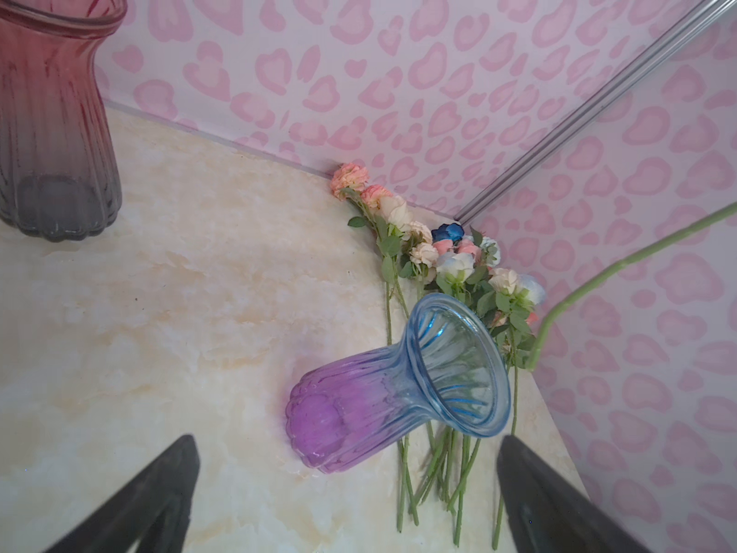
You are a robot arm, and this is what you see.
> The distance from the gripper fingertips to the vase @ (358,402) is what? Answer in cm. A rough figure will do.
The vase @ (358,402) is 19 cm away.
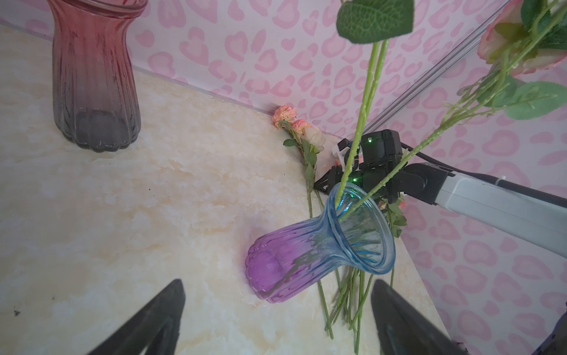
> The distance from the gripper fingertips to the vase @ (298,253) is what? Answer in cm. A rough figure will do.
The vase @ (298,253) is 18 cm away.
